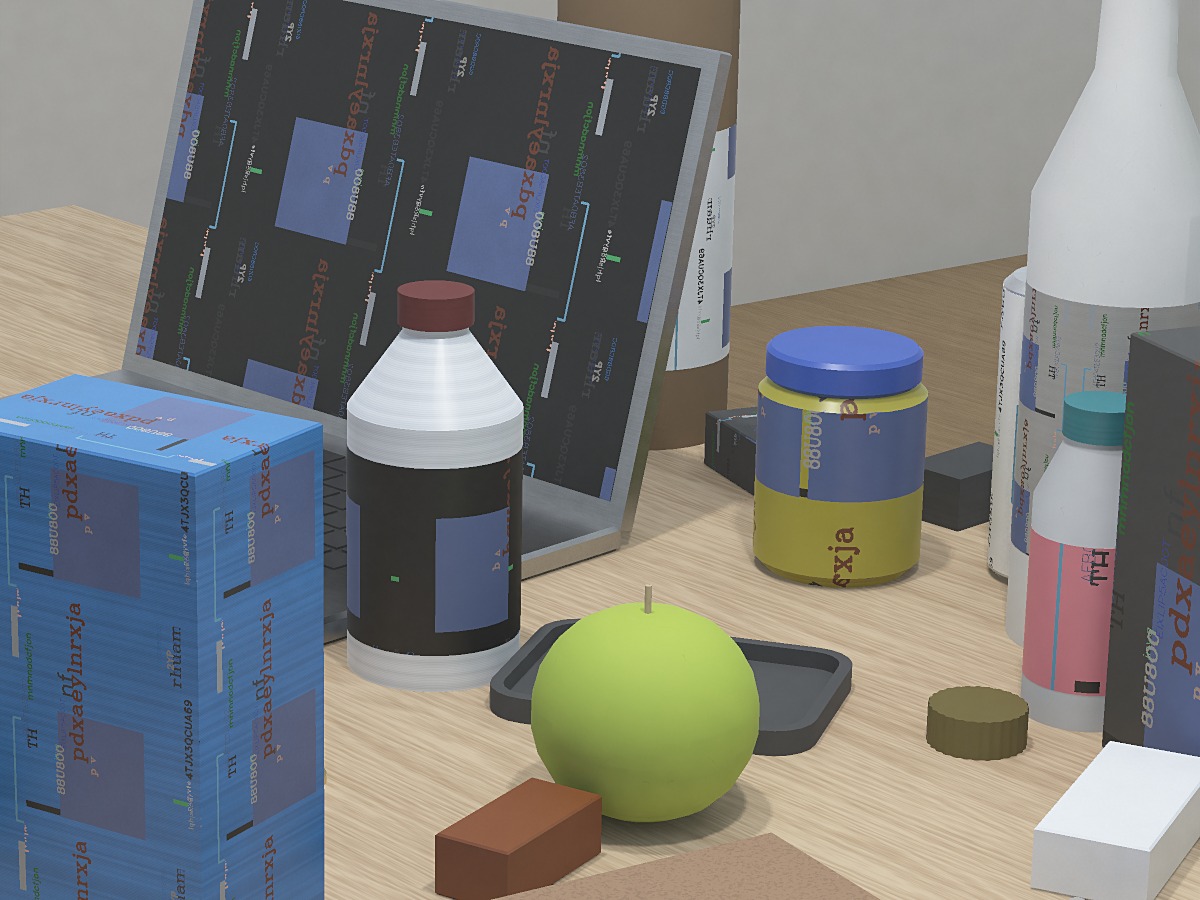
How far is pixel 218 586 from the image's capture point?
3.328 ft

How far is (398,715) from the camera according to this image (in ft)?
4.225

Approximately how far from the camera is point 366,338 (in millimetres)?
1588

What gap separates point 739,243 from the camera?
443.4cm

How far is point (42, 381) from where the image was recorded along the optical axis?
172.0 centimetres

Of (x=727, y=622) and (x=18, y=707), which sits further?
(x=727, y=622)

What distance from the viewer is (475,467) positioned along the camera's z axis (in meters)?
1.290

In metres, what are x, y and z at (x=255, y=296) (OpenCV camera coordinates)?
(-0.169, -0.075, 1.640)

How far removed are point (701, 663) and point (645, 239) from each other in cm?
35.5

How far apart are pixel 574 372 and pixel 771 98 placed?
294.6 centimetres

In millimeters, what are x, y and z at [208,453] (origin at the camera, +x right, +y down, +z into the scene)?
(-119, 1, 1015)

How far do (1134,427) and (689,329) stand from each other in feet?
1.378

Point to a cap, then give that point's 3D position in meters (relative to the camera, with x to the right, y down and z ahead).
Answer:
(977, 723), at (0.141, 0.102, 1.252)

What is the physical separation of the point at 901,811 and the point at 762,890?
142 millimetres

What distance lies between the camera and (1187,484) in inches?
47.17

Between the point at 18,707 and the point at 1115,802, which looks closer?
the point at 18,707

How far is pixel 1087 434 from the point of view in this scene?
1.263 meters

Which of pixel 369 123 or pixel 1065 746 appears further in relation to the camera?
pixel 369 123
